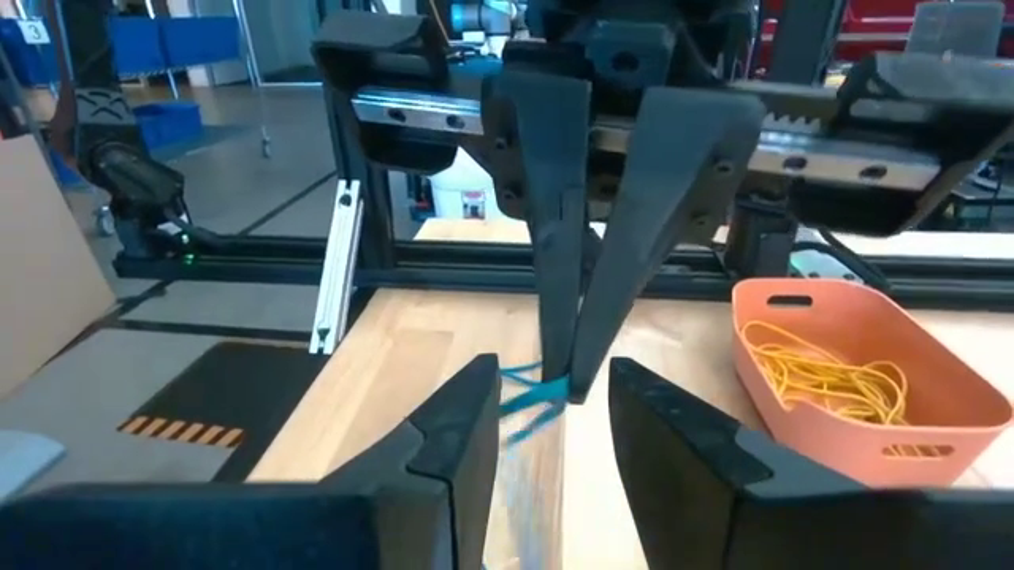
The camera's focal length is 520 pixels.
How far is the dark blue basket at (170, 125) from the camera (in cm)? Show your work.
Actual size ~ 25.8 cm
Opposite edges: (164, 101), (174, 143)
Apparent size = sqrt((174 - 164)**2 + (143 - 101)**2) = 43 px
Distance = focal length * actual size / apparent size = 520 * 25.8 / 43 = 312.0 cm
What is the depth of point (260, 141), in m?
3.86
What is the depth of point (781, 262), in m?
0.45
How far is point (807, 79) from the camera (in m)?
0.38
